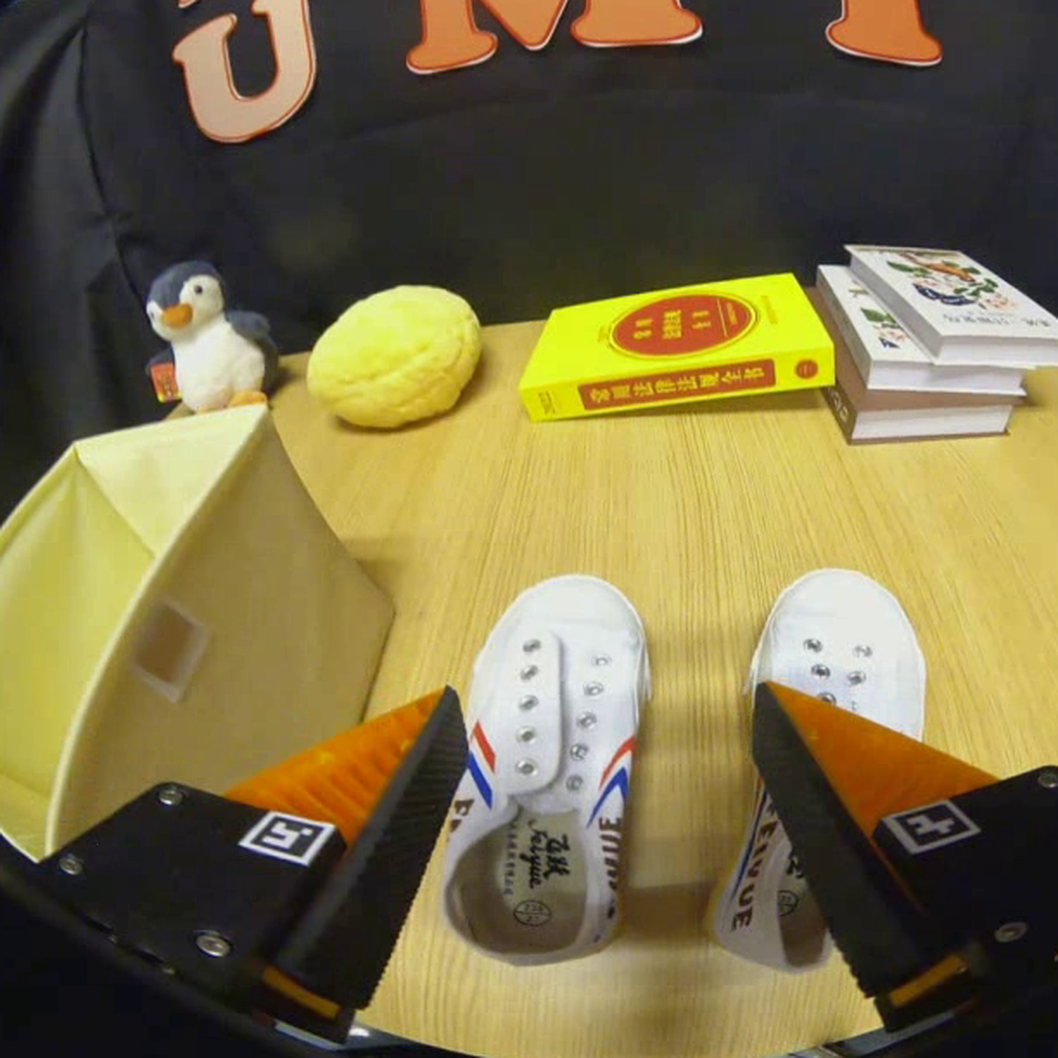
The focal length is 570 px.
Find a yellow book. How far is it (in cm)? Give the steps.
Position in the image: (676, 344)
Endpoints: (527, 364), (826, 326)
Apparent size = √((826 − 527)² + (364 − 326)²) = 301 px
Real size ≈ 25.9 cm
Distance = focal length × real size / apparent size = 570 × 25.9 / 301 = 49.0 cm
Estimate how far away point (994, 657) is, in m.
0.236
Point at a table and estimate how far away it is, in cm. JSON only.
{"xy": [1034, 550], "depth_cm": 28.6}
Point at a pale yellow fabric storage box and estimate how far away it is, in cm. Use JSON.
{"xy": [170, 628], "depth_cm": 15.1}
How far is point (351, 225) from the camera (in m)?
0.666
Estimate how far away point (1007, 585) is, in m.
0.272
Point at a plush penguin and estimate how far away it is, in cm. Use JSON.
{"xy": [211, 337], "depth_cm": 51.0}
